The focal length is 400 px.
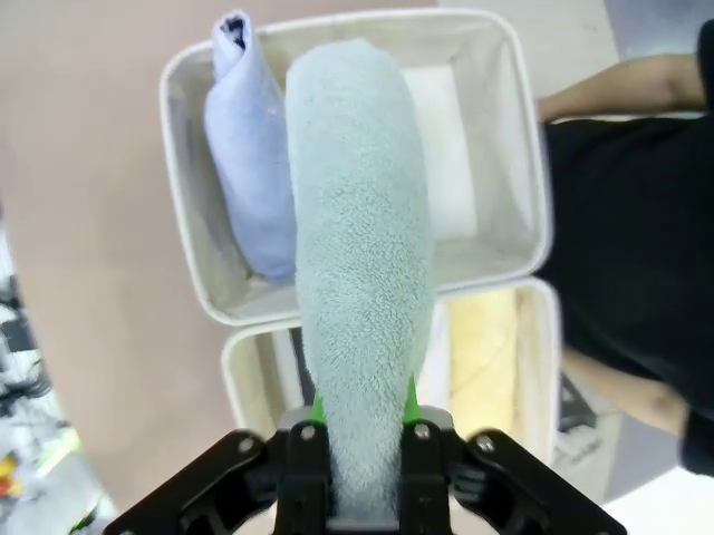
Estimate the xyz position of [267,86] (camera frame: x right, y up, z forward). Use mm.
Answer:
(-62, 130, 253)

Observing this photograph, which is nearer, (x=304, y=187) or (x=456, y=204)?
(x=304, y=187)

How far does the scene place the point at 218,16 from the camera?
0.367m

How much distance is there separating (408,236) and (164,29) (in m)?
0.423

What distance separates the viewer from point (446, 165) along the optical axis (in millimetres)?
417

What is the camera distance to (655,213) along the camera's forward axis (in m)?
0.302

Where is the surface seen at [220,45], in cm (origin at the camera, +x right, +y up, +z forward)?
(-8.4, 14.1, 21.0)

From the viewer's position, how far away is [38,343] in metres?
0.432

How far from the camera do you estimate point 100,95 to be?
37.3 centimetres

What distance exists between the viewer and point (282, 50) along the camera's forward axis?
292mm

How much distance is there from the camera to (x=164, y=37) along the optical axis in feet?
1.202

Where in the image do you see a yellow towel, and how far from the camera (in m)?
[485,336], 0.383 m

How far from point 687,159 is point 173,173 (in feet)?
1.421

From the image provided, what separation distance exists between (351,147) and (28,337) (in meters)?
0.739

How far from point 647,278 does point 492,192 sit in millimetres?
176

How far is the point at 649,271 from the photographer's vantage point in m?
0.312

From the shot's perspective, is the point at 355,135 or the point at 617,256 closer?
the point at 355,135

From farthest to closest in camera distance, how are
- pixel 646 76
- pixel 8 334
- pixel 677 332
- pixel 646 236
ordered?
pixel 8 334
pixel 646 76
pixel 646 236
pixel 677 332

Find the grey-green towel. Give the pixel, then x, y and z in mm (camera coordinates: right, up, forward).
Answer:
[363,256], at (2, 6, 130)

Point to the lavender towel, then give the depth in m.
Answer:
[251, 190], 0.309 m
